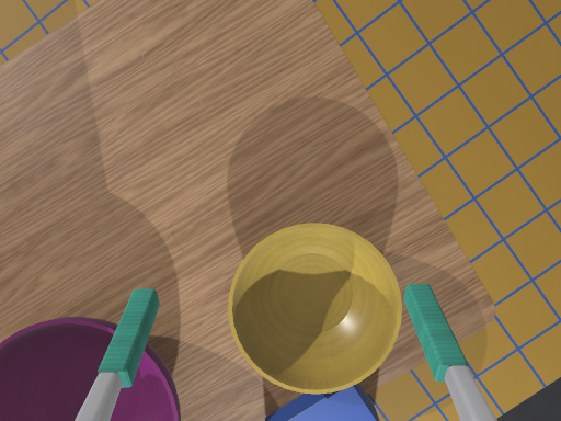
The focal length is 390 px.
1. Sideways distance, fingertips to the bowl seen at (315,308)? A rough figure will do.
right by 3 cm
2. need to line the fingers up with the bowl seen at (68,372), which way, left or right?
left
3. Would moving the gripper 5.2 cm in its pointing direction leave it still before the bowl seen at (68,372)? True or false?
true
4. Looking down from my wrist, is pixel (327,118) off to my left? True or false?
false
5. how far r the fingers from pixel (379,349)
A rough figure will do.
18 cm
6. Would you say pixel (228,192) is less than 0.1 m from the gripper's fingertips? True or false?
false
